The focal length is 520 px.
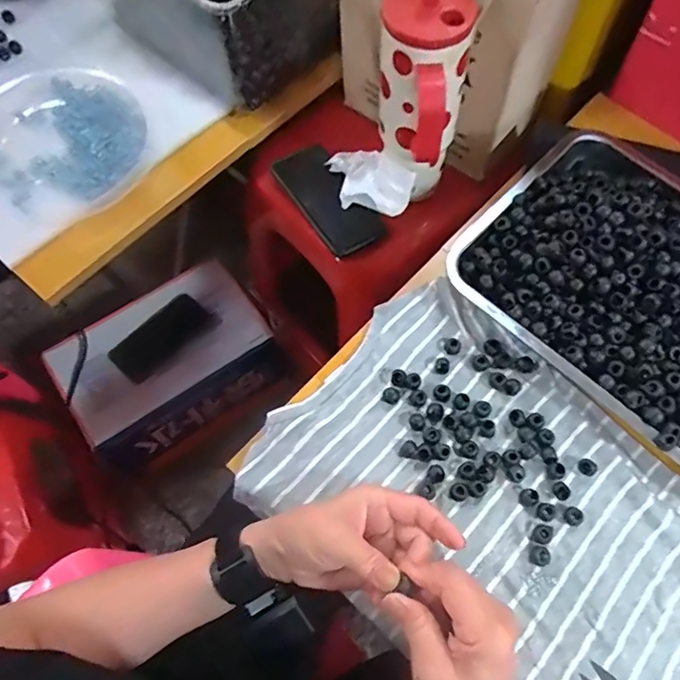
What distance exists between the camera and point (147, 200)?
2.051 feet

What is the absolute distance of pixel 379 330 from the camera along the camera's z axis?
19.69 inches

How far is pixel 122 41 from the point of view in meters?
0.734

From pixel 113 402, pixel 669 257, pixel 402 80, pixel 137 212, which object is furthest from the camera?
pixel 113 402

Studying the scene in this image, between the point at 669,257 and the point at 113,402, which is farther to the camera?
the point at 113,402

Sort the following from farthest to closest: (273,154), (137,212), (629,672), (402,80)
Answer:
(273,154) → (137,212) → (402,80) → (629,672)

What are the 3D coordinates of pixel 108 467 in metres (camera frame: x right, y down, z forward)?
(-0.396, 0.223, 0.917)

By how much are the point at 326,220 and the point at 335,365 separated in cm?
25.7

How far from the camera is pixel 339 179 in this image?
0.675 m

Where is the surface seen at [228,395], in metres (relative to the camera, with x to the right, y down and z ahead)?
(-0.199, 0.103, 0.952)

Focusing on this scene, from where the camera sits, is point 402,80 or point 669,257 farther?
point 402,80

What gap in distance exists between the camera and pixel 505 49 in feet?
1.782

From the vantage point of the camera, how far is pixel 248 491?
0.440 m

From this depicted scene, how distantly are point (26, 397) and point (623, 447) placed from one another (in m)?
0.873

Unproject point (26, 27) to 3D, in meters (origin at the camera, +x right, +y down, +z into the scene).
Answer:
(-0.398, -0.395, 0.738)

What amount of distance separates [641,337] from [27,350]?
1.069 meters

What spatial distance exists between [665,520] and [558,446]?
0.338 feet

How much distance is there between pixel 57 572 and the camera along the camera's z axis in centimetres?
45.6

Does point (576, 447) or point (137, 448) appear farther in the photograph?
point (137, 448)

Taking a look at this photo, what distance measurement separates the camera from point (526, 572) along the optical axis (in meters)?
0.398

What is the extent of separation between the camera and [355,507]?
37.9 cm

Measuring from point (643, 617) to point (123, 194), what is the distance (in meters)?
0.655

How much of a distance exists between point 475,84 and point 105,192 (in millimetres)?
422
